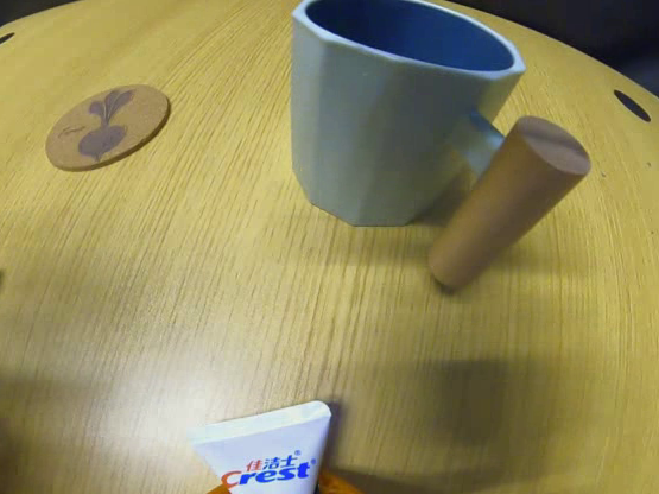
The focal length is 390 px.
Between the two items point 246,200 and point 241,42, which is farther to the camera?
point 241,42

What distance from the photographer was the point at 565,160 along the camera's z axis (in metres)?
0.07

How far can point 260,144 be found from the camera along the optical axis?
0.599ft

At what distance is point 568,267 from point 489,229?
0.340ft

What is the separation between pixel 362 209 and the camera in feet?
0.49

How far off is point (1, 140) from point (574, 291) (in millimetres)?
359

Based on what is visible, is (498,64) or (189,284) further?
(189,284)

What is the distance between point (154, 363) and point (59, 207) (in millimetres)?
107

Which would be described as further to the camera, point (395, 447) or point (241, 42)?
point (241, 42)

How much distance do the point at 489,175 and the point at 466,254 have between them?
3.5 cm

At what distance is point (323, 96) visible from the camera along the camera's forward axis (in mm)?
109

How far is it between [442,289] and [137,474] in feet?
0.48

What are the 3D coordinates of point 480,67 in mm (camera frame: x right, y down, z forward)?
(57, -79, 120)

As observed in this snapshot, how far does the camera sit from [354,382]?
0.13 metres

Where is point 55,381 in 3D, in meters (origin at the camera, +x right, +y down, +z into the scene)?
(-0.111, 0.057, 0.116)

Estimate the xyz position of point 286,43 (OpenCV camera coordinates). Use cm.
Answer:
(-2.4, -17.2, 24.2)

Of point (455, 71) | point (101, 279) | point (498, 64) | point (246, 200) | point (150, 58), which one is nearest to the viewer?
point (455, 71)

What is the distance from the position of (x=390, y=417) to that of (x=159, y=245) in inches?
4.76

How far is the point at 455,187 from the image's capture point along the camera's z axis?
0.594 feet

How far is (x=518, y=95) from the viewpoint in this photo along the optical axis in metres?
0.24

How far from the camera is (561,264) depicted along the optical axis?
168mm

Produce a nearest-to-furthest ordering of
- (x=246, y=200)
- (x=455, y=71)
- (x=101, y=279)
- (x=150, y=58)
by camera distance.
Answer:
(x=455, y=71) → (x=101, y=279) → (x=246, y=200) → (x=150, y=58)

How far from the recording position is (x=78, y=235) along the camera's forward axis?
5.88 inches
